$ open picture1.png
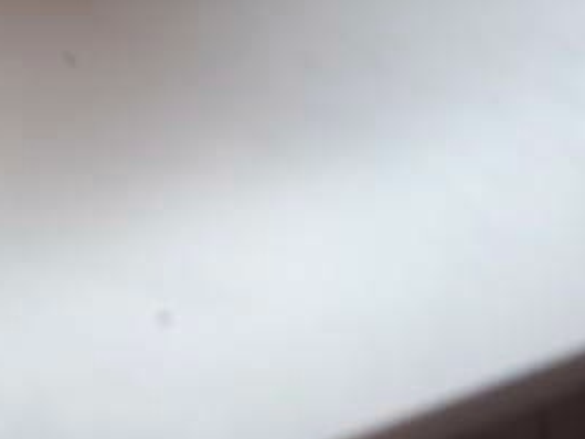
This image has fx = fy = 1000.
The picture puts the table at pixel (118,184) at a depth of 0.279 m.
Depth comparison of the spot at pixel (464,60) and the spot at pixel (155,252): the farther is the spot at pixel (464,60).
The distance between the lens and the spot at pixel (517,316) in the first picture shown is 0.293 m.
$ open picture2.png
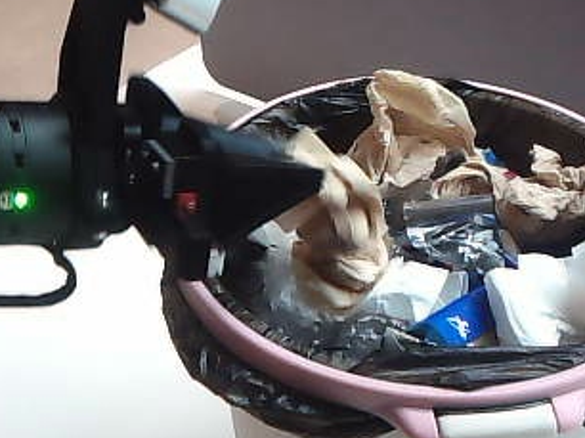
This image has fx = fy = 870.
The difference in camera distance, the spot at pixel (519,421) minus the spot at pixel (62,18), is -2.764 m.
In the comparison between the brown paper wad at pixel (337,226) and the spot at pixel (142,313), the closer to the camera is the brown paper wad at pixel (337,226).
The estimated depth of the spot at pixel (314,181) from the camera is 0.352 m.
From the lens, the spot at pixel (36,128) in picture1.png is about 0.283 m away.
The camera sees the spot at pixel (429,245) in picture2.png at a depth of 0.439 m.
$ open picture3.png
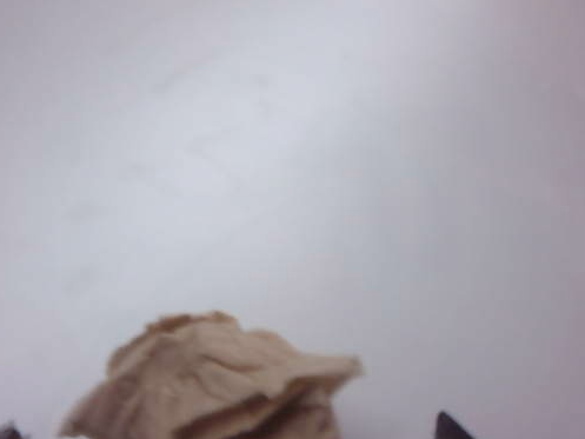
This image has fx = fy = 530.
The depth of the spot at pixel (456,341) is 0.188 m.
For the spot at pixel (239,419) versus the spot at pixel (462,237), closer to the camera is the spot at pixel (239,419).
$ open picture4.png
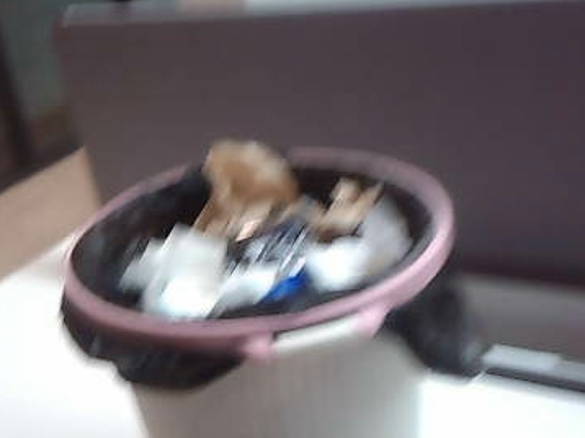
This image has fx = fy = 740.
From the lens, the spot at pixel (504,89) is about 0.723 m away.
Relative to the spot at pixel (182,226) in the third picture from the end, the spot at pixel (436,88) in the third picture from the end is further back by 0.158 m.
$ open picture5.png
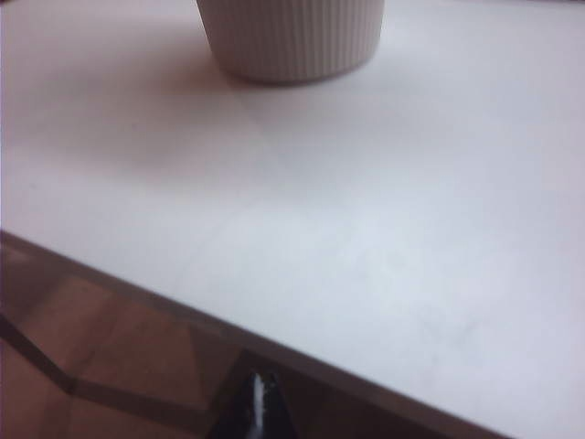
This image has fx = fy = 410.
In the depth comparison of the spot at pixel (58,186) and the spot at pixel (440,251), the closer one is the spot at pixel (440,251).
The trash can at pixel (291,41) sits 0.387 m from the camera.
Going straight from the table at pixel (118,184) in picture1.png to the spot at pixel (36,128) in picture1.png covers 0.030 m.
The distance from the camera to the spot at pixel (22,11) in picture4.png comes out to 3.830 m.
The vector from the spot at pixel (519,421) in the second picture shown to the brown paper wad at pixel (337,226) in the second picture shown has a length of 0.124 m.
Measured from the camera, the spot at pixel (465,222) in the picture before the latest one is 0.800 m away.
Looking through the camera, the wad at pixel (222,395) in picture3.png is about 0.121 m away.
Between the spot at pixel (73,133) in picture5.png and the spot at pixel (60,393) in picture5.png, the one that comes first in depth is the spot at pixel (73,133) in picture5.png.
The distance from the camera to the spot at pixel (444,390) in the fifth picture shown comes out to 0.196 m.
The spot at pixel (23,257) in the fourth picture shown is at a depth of 2.963 m.
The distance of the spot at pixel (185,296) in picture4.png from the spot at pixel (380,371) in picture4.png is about 0.128 m.
